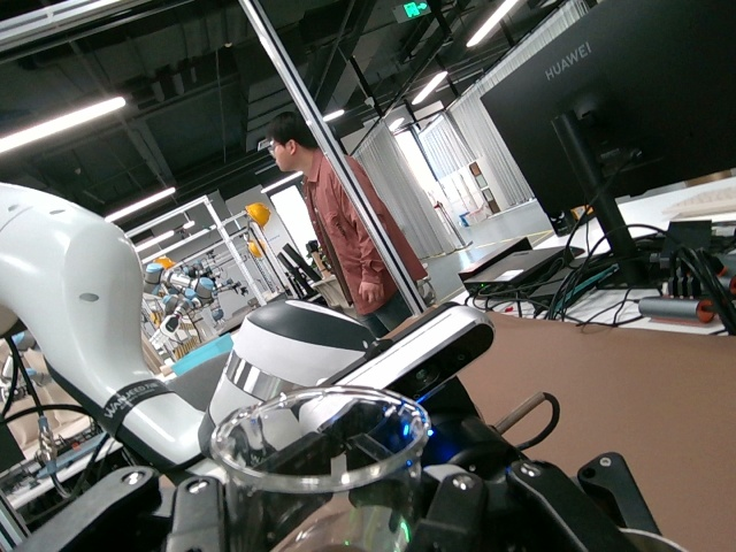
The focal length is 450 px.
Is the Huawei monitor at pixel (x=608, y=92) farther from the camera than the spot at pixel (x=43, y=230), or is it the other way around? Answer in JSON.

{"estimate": "Huawei monitor at pixel (x=608, y=92)"}

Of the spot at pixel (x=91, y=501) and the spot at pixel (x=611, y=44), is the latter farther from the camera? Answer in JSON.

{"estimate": true}

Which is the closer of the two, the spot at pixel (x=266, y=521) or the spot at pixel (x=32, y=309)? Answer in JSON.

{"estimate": "spot at pixel (x=266, y=521)"}

